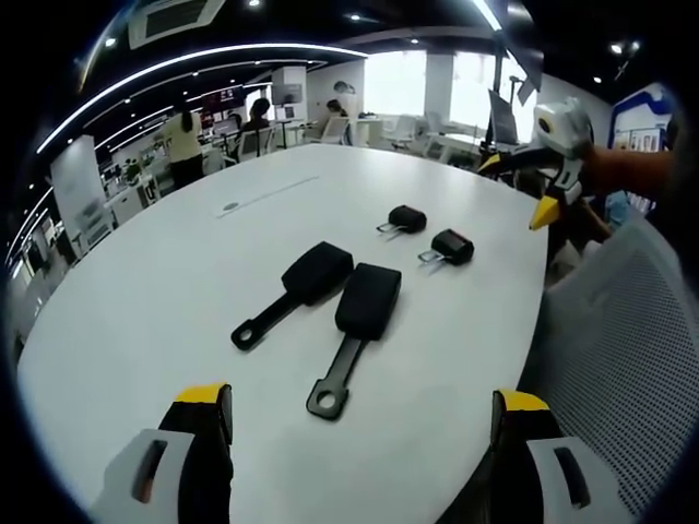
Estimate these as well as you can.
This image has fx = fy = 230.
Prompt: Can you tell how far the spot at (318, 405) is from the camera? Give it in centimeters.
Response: 16.0 cm.

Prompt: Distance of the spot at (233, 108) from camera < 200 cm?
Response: No.

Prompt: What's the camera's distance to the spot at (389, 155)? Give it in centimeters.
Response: 79.3 cm.

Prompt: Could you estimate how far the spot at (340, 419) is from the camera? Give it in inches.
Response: 6.1 in.

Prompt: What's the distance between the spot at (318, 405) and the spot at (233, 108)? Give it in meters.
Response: 5.215 m.

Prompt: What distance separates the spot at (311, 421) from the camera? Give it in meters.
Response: 0.153 m.

